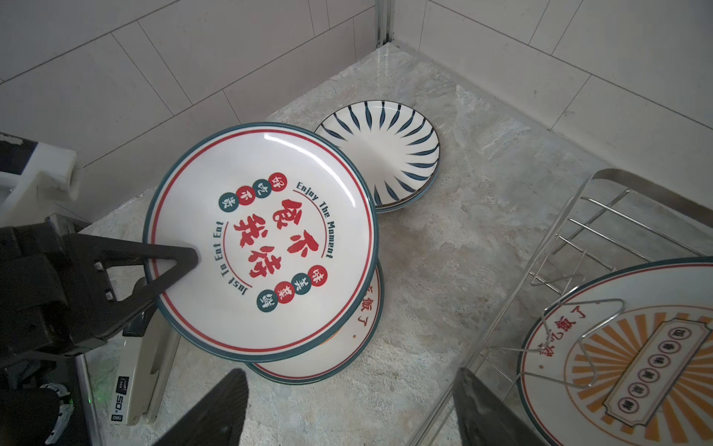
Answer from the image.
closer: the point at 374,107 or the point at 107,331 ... the point at 107,331
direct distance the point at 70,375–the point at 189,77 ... 43.5 centimeters
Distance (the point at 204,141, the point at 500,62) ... 48.8 centimeters
